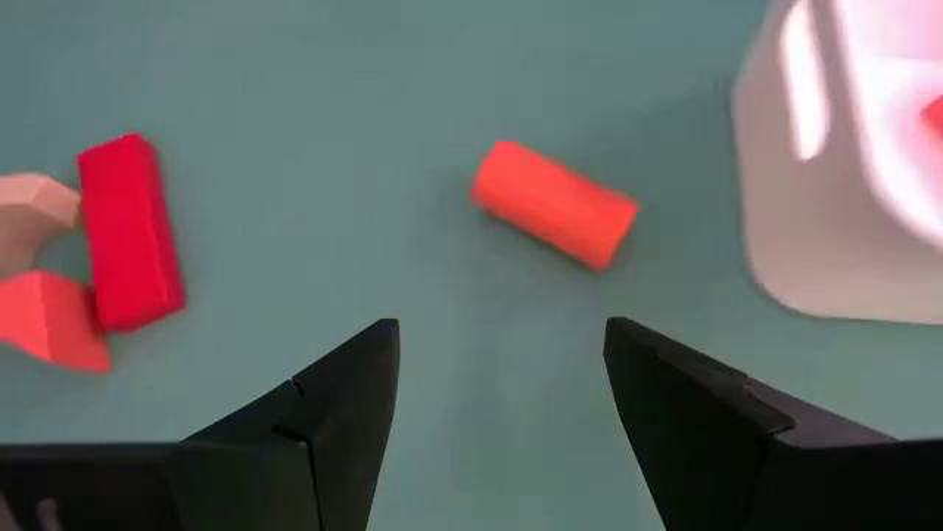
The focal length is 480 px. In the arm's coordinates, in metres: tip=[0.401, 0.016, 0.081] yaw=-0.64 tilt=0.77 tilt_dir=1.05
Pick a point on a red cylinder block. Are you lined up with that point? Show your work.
Red cylinder block: at (578, 214)
Going straight down, the gripper lands at: (518, 392)
Gap right in the image ≈ 0.025 m
Gap up in the image ≈ 0.061 m
Image right, in the arm's axes = (cos(yaw), sin(yaw)) = (cos(-0.64), sin(-0.64)) = (0.802, -0.597)
Image up, in the arm's axes = (-sin(yaw), cos(yaw)) = (0.597, 0.802)
Move = gap right * image right + gap up * image up = 0.025 * (0.802, -0.597) + 0.061 * (0.597, 0.802) = (0.056, 0.034) m
Goal = tip + move = (0.401, 0.016) + (0.056, 0.034) = (0.457, 0.050) m
Distance to move = sqrt(0.056^2 + 0.034^2) = 0.066 m
Lined up (within 0.02 m)? 0.066 >= 0.02, so no
